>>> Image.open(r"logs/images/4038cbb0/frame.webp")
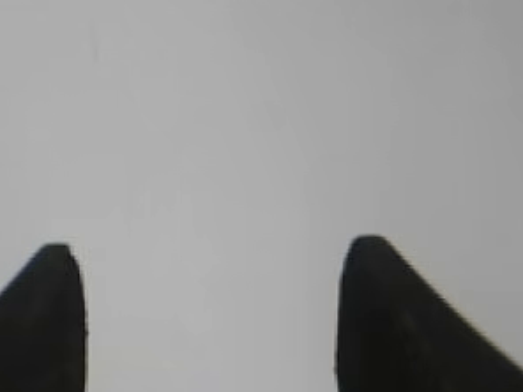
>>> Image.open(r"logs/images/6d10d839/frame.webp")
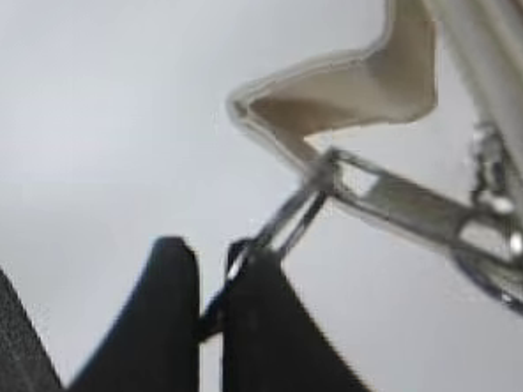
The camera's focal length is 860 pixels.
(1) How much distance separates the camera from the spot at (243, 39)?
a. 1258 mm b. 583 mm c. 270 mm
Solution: c
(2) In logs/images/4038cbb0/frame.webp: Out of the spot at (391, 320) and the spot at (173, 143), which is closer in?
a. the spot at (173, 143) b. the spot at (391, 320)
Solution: b
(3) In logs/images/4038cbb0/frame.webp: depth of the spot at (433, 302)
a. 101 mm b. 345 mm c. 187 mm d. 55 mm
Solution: a
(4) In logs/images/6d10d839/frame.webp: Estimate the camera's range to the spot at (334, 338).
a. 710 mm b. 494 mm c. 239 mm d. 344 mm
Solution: c
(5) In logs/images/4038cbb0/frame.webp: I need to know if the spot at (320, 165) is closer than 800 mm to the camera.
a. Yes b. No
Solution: a
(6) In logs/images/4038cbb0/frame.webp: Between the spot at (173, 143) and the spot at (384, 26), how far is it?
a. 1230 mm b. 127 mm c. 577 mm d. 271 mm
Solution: b
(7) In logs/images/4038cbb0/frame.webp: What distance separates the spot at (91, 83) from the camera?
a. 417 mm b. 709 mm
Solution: a
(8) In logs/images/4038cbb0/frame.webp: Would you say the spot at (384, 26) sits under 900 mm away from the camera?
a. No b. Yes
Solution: b
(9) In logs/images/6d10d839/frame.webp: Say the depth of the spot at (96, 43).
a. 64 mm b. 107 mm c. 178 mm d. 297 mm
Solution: d
